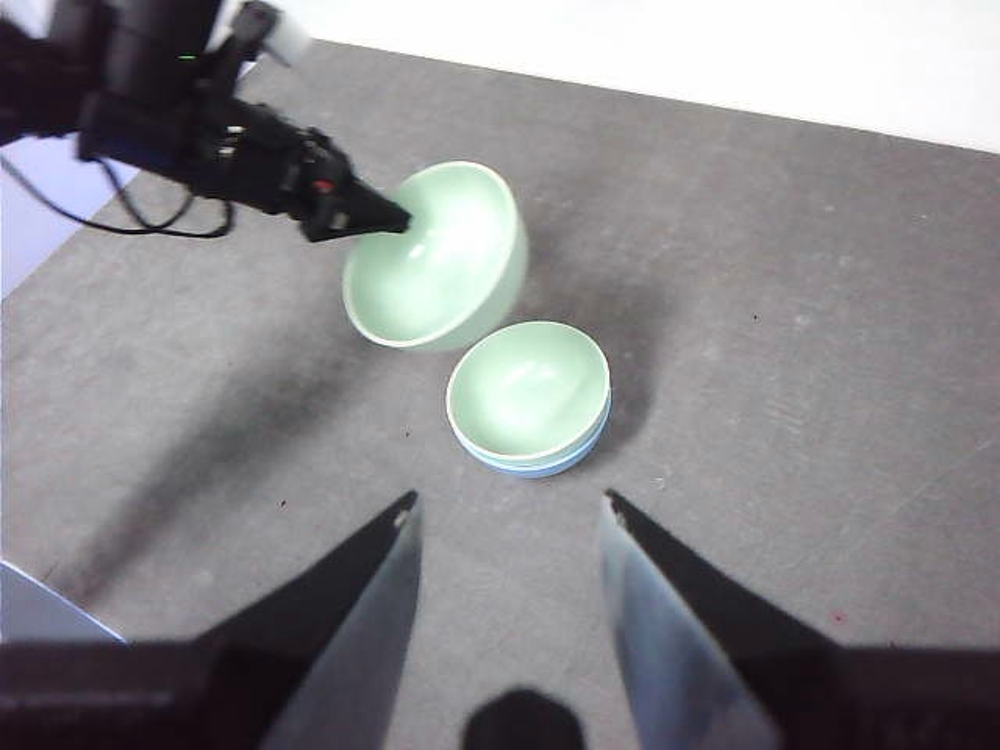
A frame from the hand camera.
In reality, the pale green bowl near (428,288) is 0.15 meters wide.
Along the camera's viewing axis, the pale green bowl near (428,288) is 0.57 meters out.
